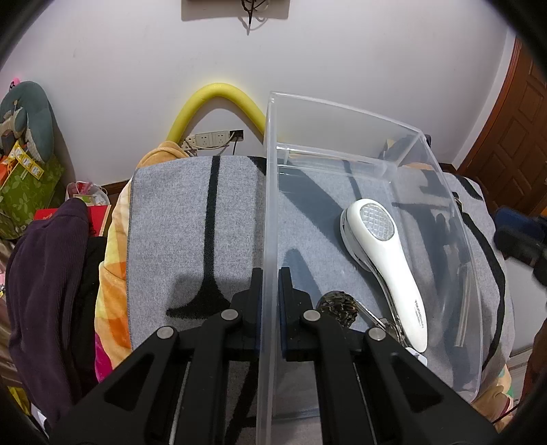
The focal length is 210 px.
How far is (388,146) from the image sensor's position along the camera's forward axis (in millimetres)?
185

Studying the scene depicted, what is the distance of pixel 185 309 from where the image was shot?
13.1 centimetres

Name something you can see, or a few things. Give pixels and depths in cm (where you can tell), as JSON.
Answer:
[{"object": "silver key", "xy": [386, 323]}, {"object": "dark round ball", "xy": [338, 306], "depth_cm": 14.0}, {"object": "wooden door", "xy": [512, 136]}, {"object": "clear plastic bin", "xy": [342, 112]}, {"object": "grey blanket", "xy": [191, 223], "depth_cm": 16.1}, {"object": "yellow foam tube", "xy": [218, 89], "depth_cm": 73.6}]

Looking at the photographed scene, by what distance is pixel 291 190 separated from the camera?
195mm

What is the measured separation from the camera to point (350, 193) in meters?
0.203

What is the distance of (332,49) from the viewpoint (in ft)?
2.226

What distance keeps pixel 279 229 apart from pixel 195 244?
0.070m

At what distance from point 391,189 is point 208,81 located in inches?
34.01

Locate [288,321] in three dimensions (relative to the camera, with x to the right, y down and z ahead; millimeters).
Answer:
(6, 40, 76)

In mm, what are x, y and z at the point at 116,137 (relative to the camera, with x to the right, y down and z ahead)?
(-796, -423, 785)

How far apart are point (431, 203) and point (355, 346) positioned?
16.4 cm

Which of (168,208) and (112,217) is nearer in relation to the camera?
(168,208)

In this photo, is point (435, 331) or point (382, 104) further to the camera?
point (382, 104)

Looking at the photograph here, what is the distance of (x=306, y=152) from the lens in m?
0.202

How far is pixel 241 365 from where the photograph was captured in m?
0.121

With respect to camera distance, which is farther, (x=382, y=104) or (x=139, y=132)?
(x=382, y=104)

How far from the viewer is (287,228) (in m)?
0.175

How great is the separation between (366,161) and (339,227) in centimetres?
8.7
